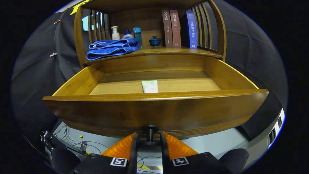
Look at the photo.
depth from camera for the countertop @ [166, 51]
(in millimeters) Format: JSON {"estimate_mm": 279}
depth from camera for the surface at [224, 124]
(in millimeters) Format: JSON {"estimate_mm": 135}
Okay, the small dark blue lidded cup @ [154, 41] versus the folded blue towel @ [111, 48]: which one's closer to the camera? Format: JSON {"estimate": "folded blue towel"}
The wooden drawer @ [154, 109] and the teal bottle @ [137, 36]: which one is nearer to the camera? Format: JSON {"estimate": "wooden drawer"}
